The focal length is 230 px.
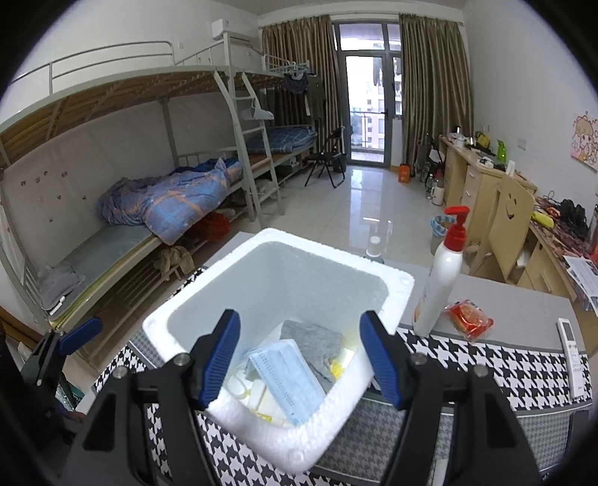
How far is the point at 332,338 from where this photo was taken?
266 mm

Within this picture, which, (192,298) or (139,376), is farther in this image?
(192,298)

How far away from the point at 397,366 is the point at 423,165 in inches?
136.88

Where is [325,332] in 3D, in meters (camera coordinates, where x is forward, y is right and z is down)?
(0.274, 0.033, 0.098)

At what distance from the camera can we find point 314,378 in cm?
20.6

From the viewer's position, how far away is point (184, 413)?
0.165ft

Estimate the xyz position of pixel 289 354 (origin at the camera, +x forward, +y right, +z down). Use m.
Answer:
(0.213, -0.009, 0.099)

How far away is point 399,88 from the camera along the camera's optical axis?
263.9cm

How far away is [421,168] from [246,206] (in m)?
2.495

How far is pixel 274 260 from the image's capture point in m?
0.261

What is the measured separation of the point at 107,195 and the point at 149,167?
0.646 m

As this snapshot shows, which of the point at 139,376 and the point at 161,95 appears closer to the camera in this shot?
the point at 139,376

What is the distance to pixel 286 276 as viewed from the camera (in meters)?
0.270

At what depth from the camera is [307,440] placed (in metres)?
0.093

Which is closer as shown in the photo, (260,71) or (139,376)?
(139,376)

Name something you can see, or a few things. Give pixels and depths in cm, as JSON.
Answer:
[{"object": "blue face mask", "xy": [288, 378], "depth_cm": 20.2}, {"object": "red packet", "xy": [469, 318], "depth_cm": 29.1}, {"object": "foam box", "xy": [269, 449], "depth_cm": 9.0}, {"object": "white pump bottle", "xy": [441, 284], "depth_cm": 24.5}, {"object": "grey cloth", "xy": [312, 344], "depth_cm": 26.4}]

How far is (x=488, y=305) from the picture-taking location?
0.322m

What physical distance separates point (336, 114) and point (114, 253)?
11.657ft
